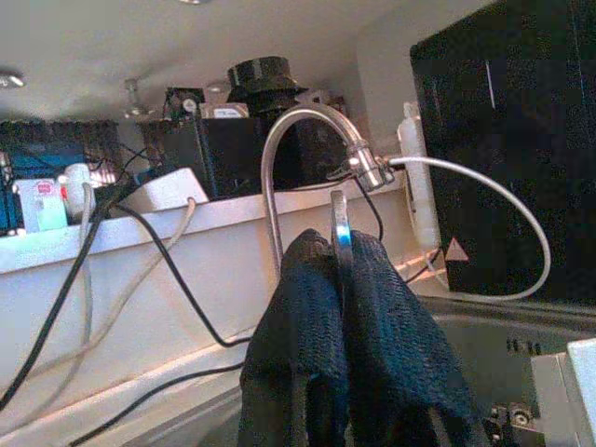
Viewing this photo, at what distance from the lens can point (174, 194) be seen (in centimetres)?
47.4

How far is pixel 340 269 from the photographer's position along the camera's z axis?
0.076 metres

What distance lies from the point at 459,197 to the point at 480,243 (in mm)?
83

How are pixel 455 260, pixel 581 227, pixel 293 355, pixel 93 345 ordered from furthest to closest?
pixel 455 260 → pixel 581 227 → pixel 93 345 → pixel 293 355

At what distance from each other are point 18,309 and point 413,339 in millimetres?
472

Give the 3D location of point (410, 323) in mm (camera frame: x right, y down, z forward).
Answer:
(18, 16, 63)

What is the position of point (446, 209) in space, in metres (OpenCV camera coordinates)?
(0.255, -0.031, 0.659)

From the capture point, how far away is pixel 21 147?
0.451m

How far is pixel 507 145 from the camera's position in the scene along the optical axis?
0.565 meters

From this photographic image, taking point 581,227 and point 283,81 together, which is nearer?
point 581,227

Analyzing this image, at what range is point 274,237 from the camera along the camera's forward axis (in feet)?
1.780

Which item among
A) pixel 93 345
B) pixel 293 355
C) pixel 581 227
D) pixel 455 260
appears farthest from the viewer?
pixel 455 260

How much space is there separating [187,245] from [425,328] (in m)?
0.494

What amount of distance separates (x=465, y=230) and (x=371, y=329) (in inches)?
24.96

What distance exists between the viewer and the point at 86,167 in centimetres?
44.8

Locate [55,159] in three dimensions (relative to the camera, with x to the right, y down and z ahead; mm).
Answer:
(-308, -84, 467)

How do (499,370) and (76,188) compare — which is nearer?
(76,188)

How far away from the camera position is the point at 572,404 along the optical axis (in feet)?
0.595

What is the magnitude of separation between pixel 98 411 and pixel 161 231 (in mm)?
221

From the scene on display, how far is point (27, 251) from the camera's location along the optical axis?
1.301ft

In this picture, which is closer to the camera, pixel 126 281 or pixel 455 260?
pixel 126 281

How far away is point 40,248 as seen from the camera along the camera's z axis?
0.403 meters

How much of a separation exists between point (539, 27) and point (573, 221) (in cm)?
27.0
